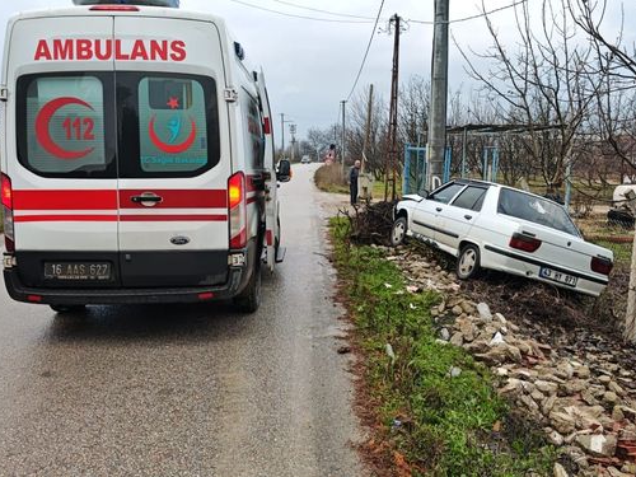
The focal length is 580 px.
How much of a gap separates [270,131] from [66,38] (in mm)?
3945

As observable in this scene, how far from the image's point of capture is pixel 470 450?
329 cm

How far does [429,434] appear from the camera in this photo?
3.42 metres

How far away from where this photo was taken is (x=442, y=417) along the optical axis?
3.68m

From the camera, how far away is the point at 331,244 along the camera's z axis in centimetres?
1179

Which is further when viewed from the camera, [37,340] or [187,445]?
[37,340]

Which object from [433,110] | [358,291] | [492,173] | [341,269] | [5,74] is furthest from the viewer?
[492,173]

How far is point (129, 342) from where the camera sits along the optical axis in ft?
17.8

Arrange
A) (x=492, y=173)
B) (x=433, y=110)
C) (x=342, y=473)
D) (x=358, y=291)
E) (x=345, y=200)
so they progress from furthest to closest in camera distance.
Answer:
(x=345, y=200) → (x=492, y=173) → (x=433, y=110) → (x=358, y=291) → (x=342, y=473)

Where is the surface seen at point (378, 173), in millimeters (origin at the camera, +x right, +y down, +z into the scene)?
(4425, -4744, 42170)

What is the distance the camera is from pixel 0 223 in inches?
567

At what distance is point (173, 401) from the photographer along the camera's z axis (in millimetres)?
4154

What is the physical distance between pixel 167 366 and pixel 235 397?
0.88 metres

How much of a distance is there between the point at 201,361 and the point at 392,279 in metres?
3.30

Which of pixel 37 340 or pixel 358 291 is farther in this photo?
pixel 358 291

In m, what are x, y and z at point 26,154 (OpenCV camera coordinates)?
(-2.50, -0.72, 5.00)

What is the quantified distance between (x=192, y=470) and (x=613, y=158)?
306 centimetres

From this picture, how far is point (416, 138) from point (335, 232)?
1714 cm

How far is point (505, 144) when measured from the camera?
21.1 m

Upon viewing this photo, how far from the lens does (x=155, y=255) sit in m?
5.12

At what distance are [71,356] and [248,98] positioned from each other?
3.11m

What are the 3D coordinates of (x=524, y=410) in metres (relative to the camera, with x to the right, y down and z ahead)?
(1.44, 1.20, 4.00)
